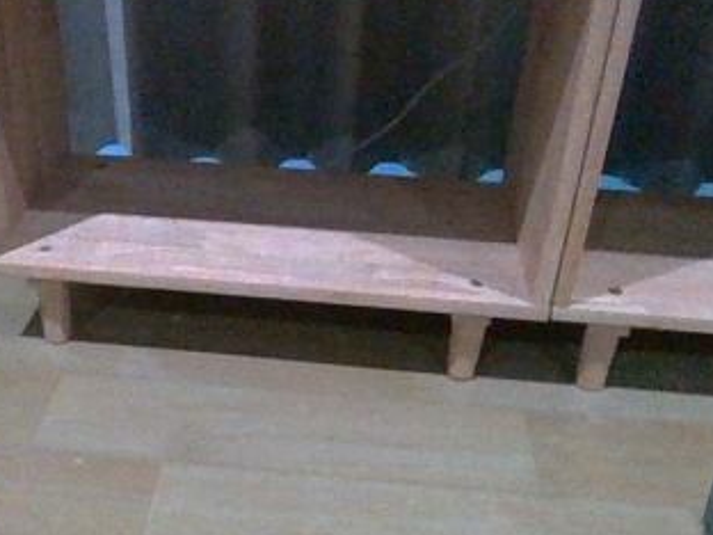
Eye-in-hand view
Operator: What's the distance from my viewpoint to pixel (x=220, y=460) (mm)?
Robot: 880 millimeters
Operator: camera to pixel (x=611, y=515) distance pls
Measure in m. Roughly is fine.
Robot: 0.86 meters
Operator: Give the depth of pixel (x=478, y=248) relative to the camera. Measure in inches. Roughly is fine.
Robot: 42 inches
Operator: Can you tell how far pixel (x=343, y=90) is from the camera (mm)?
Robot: 1203 millimeters
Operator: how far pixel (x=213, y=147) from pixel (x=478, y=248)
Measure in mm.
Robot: 417 millimeters
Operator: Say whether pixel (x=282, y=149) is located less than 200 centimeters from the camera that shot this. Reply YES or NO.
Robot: YES
